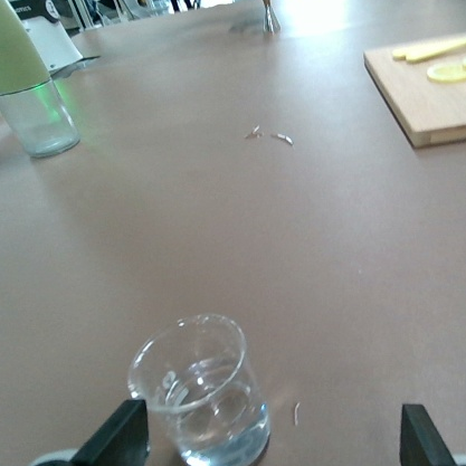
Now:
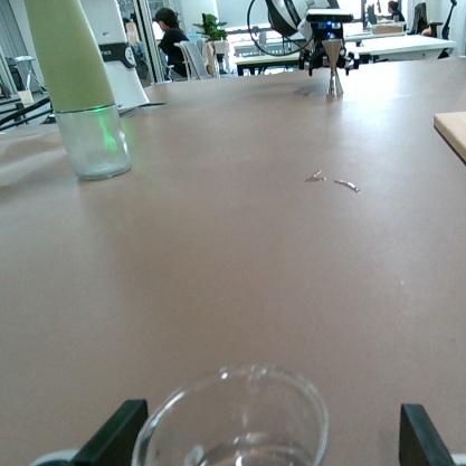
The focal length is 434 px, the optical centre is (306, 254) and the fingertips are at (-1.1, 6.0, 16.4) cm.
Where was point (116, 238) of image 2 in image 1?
[80, 216]
